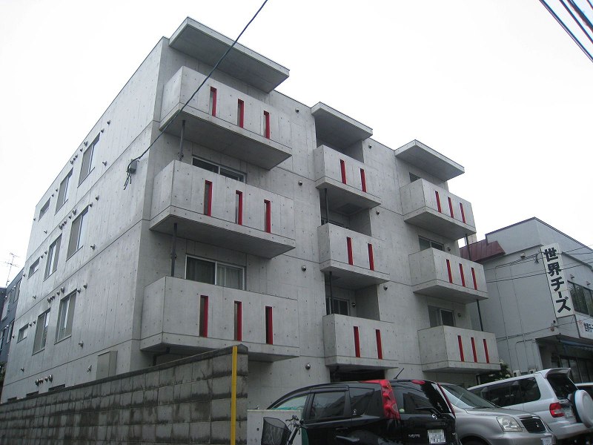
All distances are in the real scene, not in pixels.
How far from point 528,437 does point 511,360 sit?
46.8 ft

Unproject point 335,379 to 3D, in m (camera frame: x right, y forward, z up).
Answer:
(1.20, 15.22, -4.85)

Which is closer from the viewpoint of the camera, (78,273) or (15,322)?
(78,273)

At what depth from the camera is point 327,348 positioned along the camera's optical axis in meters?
14.3

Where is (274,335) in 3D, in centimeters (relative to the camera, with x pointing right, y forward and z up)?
(-55, 1238, -284)

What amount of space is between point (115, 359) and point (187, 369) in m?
5.48

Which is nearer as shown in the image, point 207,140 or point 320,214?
point 207,140

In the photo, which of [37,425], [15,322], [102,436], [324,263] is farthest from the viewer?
[15,322]

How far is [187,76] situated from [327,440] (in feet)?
33.5

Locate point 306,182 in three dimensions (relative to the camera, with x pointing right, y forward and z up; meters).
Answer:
(0.34, 16.61, 1.36)

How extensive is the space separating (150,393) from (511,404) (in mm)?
7207

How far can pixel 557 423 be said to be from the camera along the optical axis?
9.23 m

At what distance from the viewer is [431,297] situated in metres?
19.1

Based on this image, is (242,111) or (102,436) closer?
(102,436)

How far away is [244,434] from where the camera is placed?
5.92 m

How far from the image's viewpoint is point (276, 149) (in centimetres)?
1464

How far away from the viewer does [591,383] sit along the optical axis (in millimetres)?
12344

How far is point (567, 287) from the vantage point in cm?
1973

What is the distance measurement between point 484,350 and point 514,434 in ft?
36.5

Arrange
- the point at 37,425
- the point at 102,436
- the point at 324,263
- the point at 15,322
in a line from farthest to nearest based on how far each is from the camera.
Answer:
the point at 15,322 > the point at 324,263 > the point at 37,425 > the point at 102,436

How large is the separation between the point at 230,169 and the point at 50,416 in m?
7.93

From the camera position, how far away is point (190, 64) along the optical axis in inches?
595

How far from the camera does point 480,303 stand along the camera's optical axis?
22422mm
